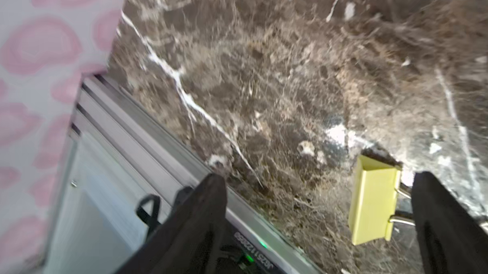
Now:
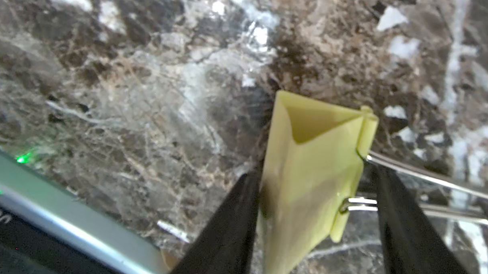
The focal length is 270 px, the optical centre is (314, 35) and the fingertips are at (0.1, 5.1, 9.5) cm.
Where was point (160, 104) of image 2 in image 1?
[341, 196]
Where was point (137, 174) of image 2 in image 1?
[331, 237]
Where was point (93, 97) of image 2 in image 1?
[313, 195]
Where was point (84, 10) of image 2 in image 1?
[311, 155]
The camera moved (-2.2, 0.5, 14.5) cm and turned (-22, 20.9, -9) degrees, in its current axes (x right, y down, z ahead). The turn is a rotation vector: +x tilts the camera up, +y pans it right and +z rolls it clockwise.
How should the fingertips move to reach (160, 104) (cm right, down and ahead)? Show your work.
In image 1: (341, 196)
Lens distortion: small
Corrected for the turn = (341, 196) rotated by (22, -20.9, 9) degrees = (227, 75)
Shift in x = 227 - 160 = 67 px
Pixels from centre = 227 - 314 = -87 px
Depth = (focal length * move right - pixels from centre * move ahead) / shift = (270 * (-2.2) - (-87) * 14.5) / 67 = (-594 - (-1261.5)) / 67 = 667.5 / 67 = 10.0 cm
Right of the camera = (x - centre x) * depth / focal length = (160 - 314) * 10.0 / 270 = -5.7 cm
Down from the camera = (y - centre y) * depth / focal length = (104 - 35) * 10.0 / 270 = 2.6 cm
Offset = (right, down, depth) - fingertips = (-5.7, 2.6, 10.0) - (0.1, 5.1, 9.5) = (-5.8, -2.5, 0.5) cm
Is that point where the fingertips would close? no
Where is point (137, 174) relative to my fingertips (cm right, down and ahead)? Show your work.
In image 1: (331, 237)
Lens distortion: small
Corrected for the turn = (331, 237) rotated by (22, -20.9, 9) degrees = (214, 106)
Shift in x = 214 - 137 = 77 px
Pixels from centre = 214 - 314 = -100 px
Depth = (focal length * move right - pixels from centre * move ahead) / shift = (270 * (-2.2) - (-100) * 14.5) / 77 = (-594 - (-1450)) / 77 = 856 / 77 = 11.1 cm
Right of the camera ~ -7.3 cm
Down from the camera ~ 5.4 cm
Offset = (right, down, depth) - fingertips = (-7.3, 5.4, 11.1) - (0.1, 5.1, 9.5) = (-7.4, 0.3, 1.6) cm
Is that point where the fingertips would close? no
